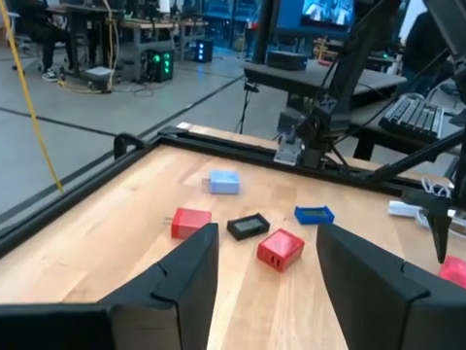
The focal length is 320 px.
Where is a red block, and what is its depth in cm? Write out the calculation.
Pixel: (281, 247)
Opposite edges: (265, 239), (296, 259)
Span in pixels = √((296 - 265)² + (259 - 239)²) = 37 px
Actual span ≈ 5.2 cm
Distance = focal length × actual span / span in pixels = 320 × 5.2 / 37 = 45.0 cm
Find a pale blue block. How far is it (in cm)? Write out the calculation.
Pixel: (222, 178)
Opposite edges: (210, 182), (239, 182)
Span in pixels = 239 - 210 = 29 px
Actual span ≈ 5.6 cm
Distance = focal length × actual span / span in pixels = 320 × 5.6 / 29 = 61.8 cm
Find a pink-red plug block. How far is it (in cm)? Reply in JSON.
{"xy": [455, 268], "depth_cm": 44.1}
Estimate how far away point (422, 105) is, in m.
1.08
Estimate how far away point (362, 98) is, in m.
1.08
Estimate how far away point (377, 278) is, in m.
0.07
